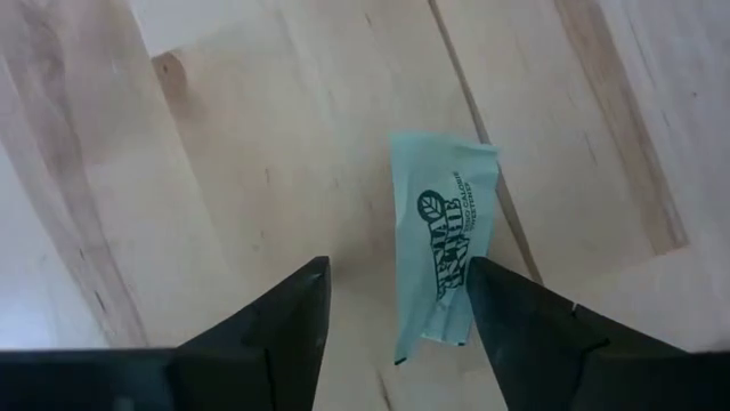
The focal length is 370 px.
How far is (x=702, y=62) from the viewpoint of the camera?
10.4 cm

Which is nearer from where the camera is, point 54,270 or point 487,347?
point 487,347

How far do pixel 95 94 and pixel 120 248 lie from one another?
0.160 feet

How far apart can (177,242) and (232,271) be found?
19 mm

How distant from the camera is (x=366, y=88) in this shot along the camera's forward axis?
0.359 feet

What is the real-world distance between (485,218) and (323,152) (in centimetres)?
5.1

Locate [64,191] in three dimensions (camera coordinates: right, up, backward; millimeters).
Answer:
(-96, 6, -116)

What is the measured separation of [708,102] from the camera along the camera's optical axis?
0.104 m

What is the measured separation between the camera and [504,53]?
107 millimetres

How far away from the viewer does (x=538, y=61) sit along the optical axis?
106 millimetres

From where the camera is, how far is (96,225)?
0.115 metres

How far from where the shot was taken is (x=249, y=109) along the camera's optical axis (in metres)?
0.112

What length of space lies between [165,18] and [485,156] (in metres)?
0.106

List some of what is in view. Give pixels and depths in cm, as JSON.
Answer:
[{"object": "single green packet", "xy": [449, 241], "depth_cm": 10.3}]

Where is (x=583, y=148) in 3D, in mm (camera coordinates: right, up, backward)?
(62, 17, -106)

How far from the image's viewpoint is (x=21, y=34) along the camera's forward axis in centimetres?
11.5
